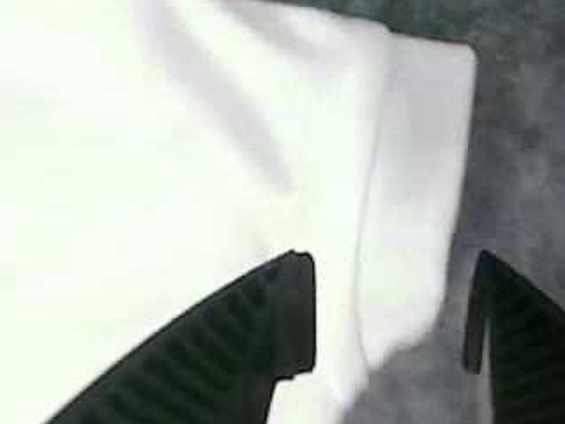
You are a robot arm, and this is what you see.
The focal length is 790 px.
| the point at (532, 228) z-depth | 17.6 centimetres |
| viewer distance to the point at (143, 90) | 16.2 centimetres |
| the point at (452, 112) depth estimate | 15.8 centimetres |
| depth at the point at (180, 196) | 17.4 centimetres |
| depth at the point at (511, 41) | 15.8 centimetres |
